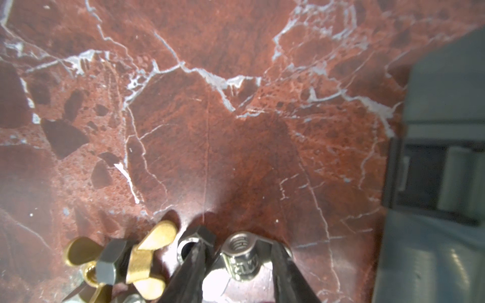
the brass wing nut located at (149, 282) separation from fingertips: 6.1 centimeters
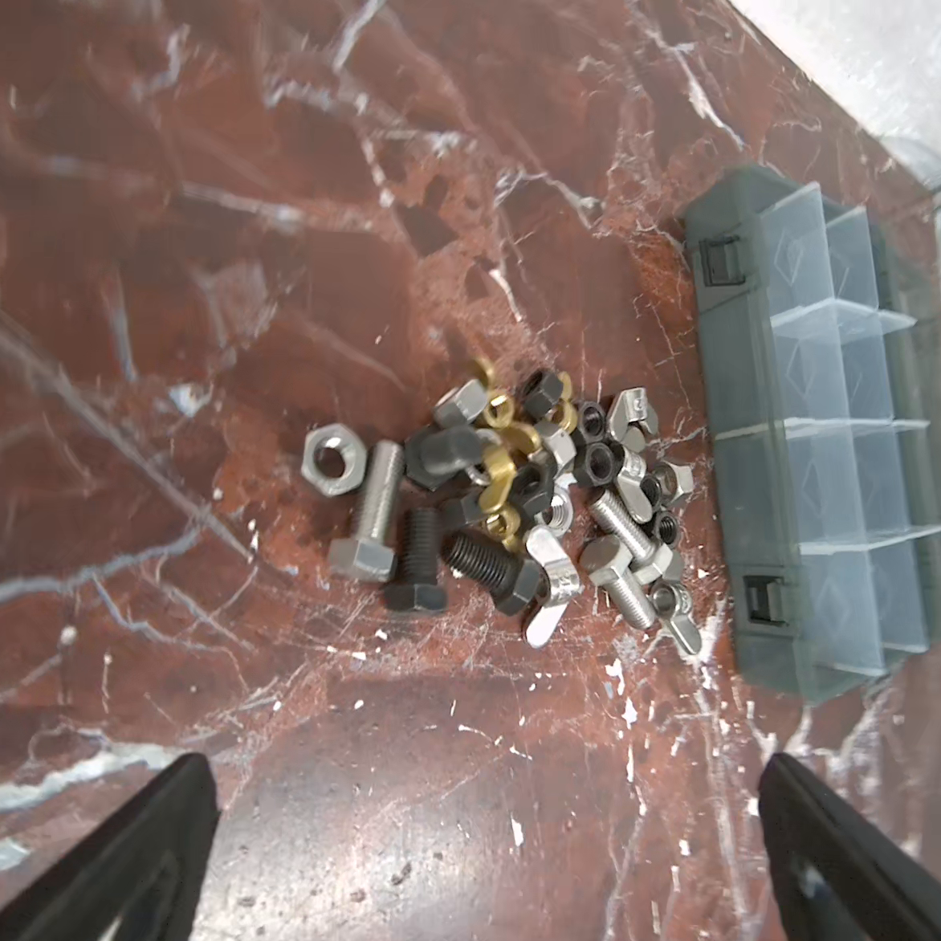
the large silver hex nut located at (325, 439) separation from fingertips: 14.1 centimeters
